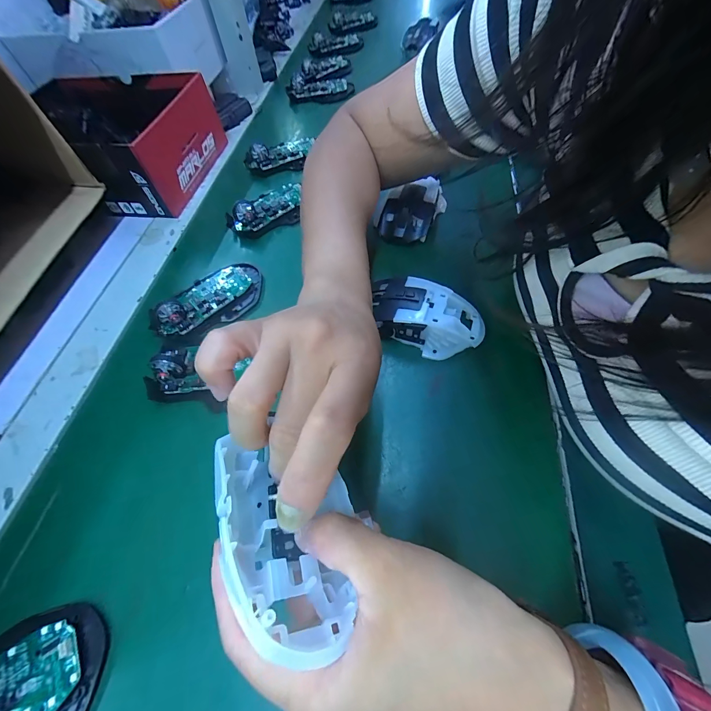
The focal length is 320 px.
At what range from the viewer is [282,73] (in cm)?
62.8

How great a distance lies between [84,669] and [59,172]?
470mm

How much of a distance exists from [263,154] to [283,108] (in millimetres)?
201

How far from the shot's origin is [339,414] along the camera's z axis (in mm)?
118

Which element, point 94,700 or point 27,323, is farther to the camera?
point 27,323

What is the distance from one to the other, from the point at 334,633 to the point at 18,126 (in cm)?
52.9

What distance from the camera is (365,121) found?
0.286 m

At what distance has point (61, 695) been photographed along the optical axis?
186 mm

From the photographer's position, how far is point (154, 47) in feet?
1.521

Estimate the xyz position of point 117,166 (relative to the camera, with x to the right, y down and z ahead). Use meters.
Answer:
(-0.272, -0.216, 0.370)

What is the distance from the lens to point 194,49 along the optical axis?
0.488 metres

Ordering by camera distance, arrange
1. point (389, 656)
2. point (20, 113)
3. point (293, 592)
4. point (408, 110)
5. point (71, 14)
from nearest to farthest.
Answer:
point (389, 656) < point (293, 592) < point (408, 110) < point (20, 113) < point (71, 14)

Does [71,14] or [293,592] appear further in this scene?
[71,14]

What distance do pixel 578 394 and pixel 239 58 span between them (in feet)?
2.319

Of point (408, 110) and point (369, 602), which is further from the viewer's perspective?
point (408, 110)

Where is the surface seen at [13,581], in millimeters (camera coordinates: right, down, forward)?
(-238, 157, 226)

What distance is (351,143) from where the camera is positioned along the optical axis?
0.918ft

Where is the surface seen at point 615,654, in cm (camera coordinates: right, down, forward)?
(10.9, 12.5, 13.6)

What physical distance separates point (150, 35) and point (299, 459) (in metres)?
0.627

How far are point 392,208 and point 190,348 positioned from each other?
25.6 cm

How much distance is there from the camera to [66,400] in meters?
0.294

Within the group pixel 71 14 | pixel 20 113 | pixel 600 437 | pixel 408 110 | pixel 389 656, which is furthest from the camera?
pixel 71 14

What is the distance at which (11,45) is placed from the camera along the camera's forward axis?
0.446 metres
